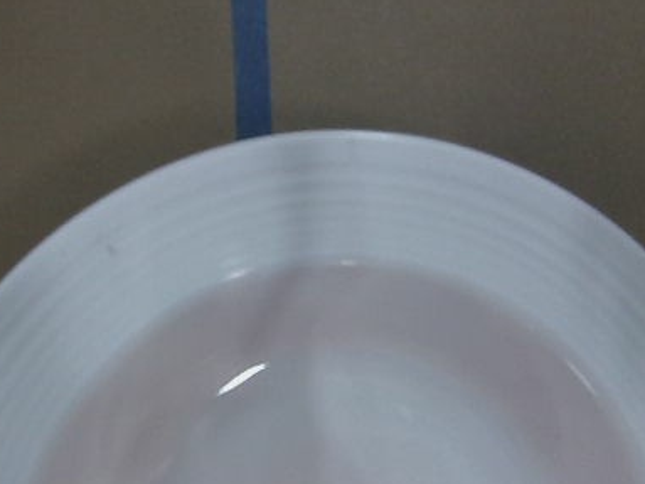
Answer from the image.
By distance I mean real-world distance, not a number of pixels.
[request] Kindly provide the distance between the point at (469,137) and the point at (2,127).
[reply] 0.130 m.
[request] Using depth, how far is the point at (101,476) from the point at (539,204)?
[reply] 0.124 m.
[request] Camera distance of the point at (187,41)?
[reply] 0.219 m.
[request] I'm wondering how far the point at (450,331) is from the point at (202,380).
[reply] 0.064 m.
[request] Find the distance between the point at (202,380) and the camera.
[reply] 0.190 m.
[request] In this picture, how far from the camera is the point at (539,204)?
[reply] 0.196 m.
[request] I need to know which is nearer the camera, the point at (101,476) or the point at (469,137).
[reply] The point at (101,476).
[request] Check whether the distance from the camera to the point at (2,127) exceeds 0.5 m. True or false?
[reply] False.
